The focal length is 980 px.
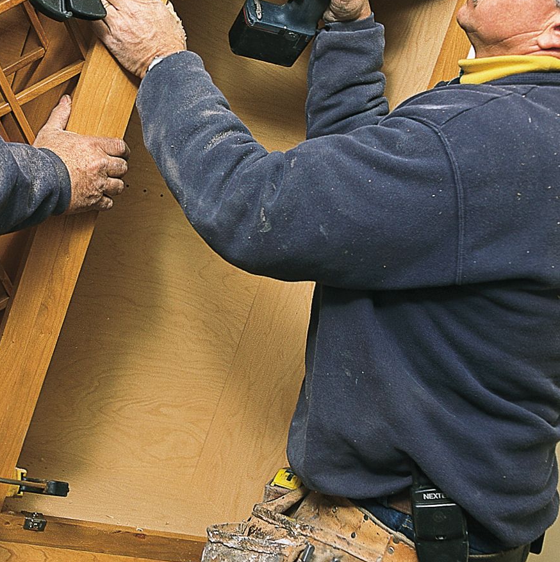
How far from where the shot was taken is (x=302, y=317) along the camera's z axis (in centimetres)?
220

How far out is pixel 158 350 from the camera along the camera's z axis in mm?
2057

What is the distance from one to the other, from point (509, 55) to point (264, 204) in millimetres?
460

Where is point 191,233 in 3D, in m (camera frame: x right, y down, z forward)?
(-0.19, -0.10, 2.06)

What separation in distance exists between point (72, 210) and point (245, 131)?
291 millimetres

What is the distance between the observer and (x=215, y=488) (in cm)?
216

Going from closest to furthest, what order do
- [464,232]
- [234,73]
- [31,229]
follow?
[464,232] → [31,229] → [234,73]

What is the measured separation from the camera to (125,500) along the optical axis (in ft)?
6.74

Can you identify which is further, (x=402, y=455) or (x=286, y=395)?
(x=286, y=395)

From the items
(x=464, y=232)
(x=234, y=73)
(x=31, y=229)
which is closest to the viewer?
(x=464, y=232)

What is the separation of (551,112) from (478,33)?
28 cm

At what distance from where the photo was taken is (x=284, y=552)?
1.43 m

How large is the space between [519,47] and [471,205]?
0.36m

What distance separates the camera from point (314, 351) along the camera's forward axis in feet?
4.81

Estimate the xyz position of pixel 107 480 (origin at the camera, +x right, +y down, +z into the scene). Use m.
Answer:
(-0.36, 0.41, 2.03)

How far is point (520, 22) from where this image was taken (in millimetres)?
1511

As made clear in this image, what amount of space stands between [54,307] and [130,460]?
0.61 meters

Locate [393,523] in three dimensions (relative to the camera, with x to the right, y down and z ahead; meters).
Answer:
(0.15, 0.33, 1.42)

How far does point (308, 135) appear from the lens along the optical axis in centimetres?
175

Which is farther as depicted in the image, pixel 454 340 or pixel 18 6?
pixel 18 6

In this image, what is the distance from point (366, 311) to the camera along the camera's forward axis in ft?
4.57

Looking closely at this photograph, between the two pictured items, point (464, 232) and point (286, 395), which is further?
point (286, 395)

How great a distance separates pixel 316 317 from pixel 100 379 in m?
0.66
